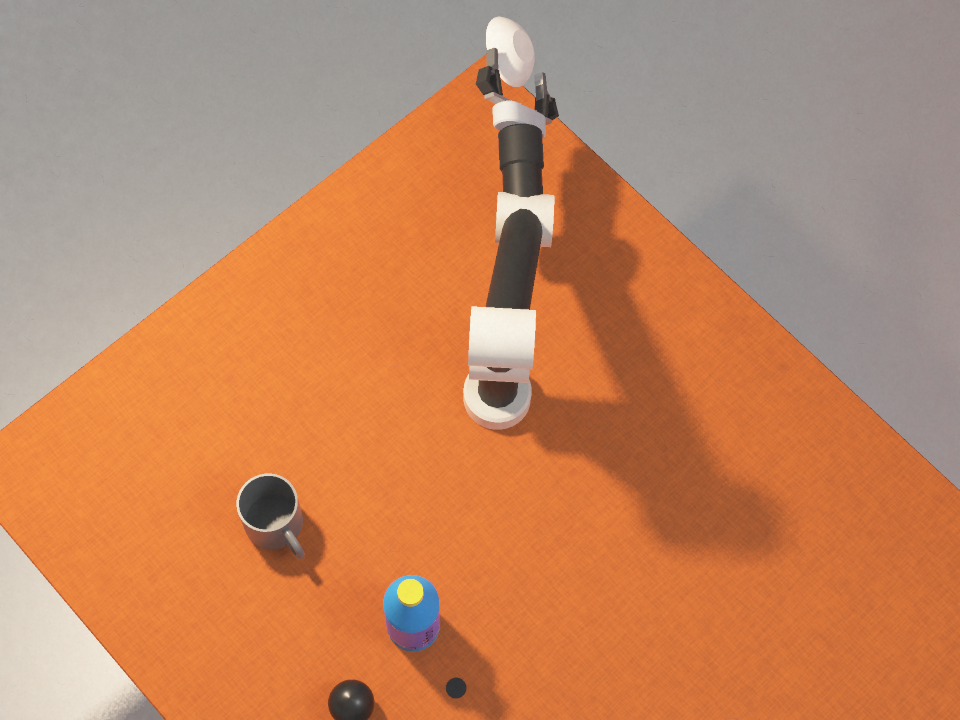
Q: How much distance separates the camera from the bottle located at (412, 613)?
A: 1.92 m
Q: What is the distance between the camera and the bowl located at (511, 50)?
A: 2.18 m
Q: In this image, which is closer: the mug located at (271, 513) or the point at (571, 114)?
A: The mug located at (271, 513)
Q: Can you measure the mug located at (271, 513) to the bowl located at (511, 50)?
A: 0.69 m
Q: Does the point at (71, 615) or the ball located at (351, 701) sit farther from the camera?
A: The point at (71, 615)
